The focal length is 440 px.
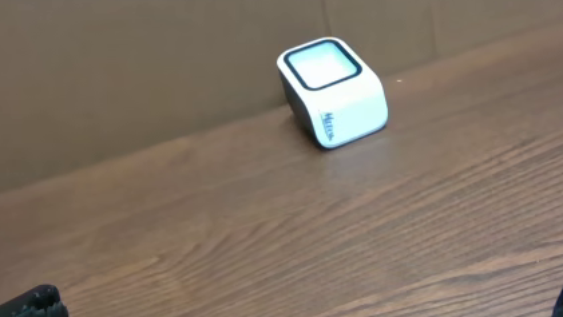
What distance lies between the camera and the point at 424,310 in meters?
0.284

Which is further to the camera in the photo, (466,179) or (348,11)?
(348,11)

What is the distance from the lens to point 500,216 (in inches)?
13.36

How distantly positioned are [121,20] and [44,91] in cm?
15.2

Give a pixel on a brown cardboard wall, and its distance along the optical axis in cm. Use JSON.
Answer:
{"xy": [118, 10], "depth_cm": 55.9}

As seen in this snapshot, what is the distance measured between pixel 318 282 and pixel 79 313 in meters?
0.205

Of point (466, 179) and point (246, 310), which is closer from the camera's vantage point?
point (246, 310)

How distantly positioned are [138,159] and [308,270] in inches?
13.77

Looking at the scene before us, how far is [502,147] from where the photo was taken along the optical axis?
1.358ft

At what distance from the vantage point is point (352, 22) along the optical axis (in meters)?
0.603

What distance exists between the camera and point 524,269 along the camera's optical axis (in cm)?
29.2

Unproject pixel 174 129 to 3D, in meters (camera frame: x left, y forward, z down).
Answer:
(0.160, 0.650, -0.044)

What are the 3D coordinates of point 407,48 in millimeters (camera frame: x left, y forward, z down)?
(-183, 632, -160)

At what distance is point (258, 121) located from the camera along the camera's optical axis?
60.7 centimetres

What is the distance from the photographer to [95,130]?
0.636m

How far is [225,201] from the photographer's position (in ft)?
1.493

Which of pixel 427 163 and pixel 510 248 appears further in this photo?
pixel 427 163

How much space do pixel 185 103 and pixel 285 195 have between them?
0.886ft
